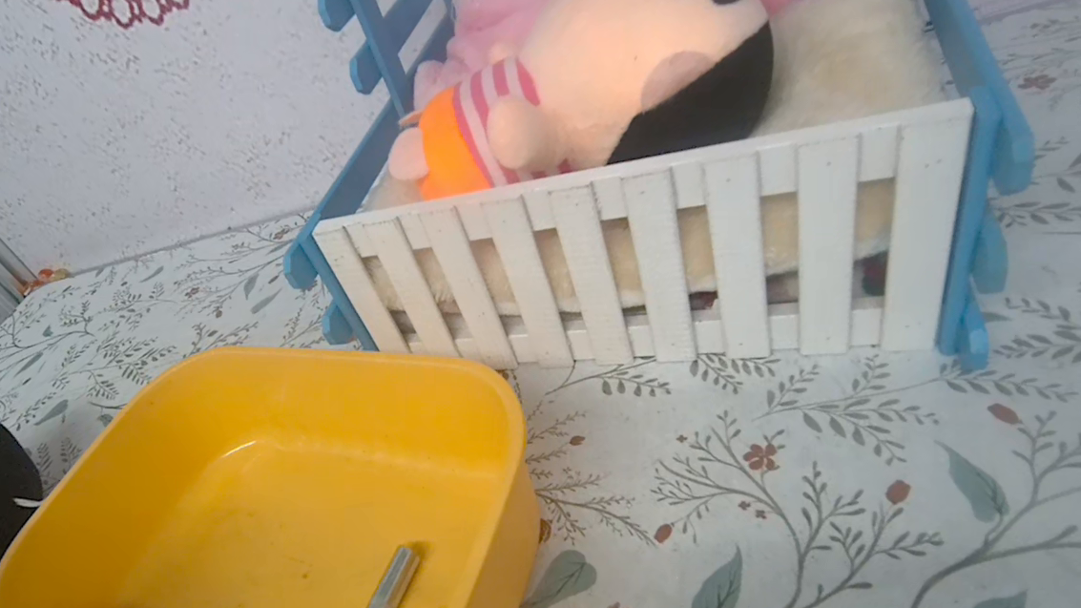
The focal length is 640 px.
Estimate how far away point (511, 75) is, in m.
0.308
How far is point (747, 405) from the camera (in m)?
0.286
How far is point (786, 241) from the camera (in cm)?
25.8
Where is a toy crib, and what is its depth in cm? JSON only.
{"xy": [940, 149], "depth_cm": 21.5}
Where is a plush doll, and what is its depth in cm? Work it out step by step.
Pixel: (634, 73)
Opposite edges: (433, 98), (770, 32)
Size in the image = sqrt((770 - 433)**2 + (98 - 32)**2) = 343 px
Actual size ~ 15.6 cm
Distance from the camera = focal length * actual size / size in the image = 640 * 15.6 / 343 = 29.1 cm
